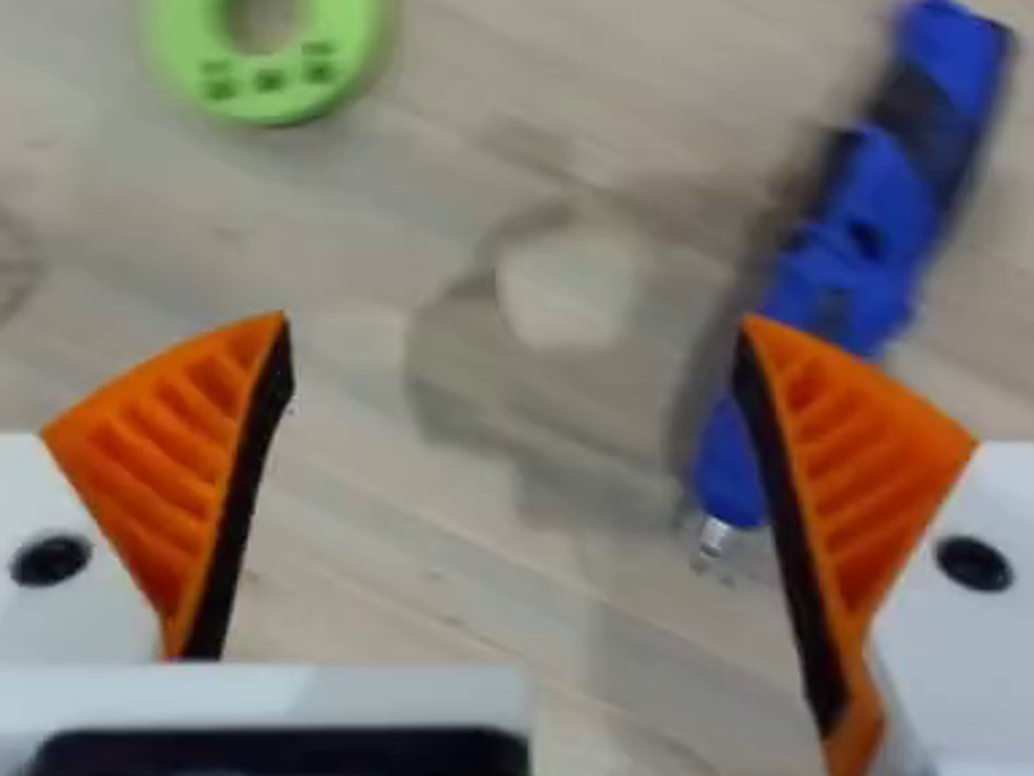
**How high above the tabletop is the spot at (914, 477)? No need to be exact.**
11 inches.

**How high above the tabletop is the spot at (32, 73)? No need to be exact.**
0 inches.

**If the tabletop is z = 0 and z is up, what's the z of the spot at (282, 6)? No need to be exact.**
0 inches.

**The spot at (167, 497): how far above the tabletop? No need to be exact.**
11 inches.

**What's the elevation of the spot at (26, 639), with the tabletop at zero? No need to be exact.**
12 inches.

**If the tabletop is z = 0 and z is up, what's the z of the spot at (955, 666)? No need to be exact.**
12 inches.

